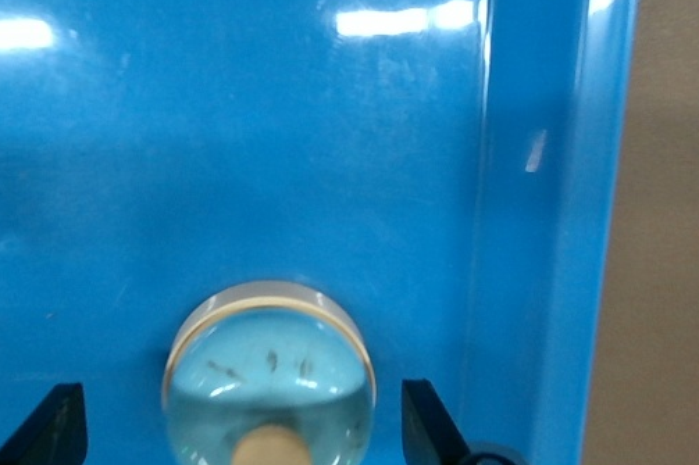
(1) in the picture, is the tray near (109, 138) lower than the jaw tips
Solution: No.
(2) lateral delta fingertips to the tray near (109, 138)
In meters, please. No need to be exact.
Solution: 0.04 m to the left.
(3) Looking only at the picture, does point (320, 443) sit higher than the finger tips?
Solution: No.
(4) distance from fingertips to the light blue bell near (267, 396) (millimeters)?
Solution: Approx. 28 mm.
